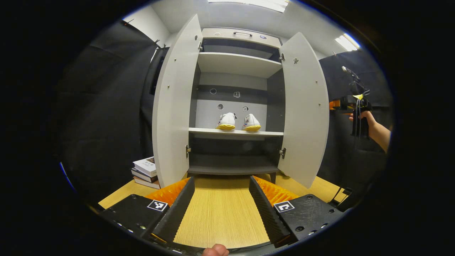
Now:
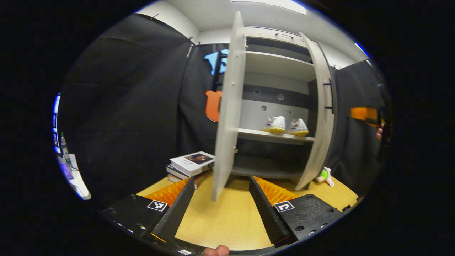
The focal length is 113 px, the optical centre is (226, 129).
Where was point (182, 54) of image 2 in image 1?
[146, 58]
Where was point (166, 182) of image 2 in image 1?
[133, 184]
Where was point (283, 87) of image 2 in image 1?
[239, 85]
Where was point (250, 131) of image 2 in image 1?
[201, 129]
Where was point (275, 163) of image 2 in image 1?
[234, 159]
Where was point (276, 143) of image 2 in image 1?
[236, 140]
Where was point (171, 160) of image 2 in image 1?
[134, 163]
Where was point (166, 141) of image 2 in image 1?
[132, 146]
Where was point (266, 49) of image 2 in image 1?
[223, 48]
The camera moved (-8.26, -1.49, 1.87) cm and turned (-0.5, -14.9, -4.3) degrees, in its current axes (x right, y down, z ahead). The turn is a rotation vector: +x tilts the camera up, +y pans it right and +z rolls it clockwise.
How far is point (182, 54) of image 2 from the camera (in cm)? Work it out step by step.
Same point in image 1: (146, 58)
Lens distortion: too large to triangulate
Estimated depth ≈ 79.4 cm
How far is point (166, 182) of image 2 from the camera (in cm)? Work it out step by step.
Same point in image 1: (133, 184)
Lens distortion: too large to triangulate
Estimated depth ≈ 43.7 cm
